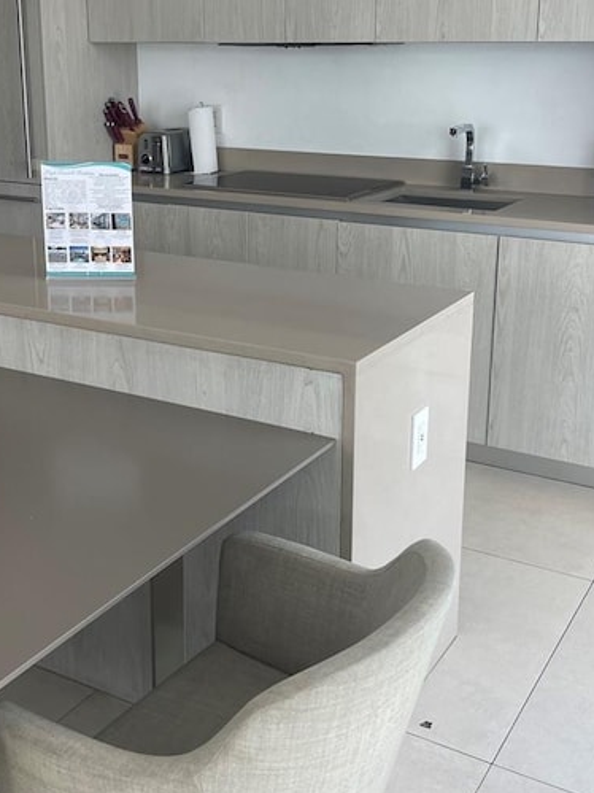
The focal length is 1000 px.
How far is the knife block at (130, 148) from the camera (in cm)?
454.3
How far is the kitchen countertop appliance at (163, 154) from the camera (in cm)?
447.7
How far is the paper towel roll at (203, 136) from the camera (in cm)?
444.1
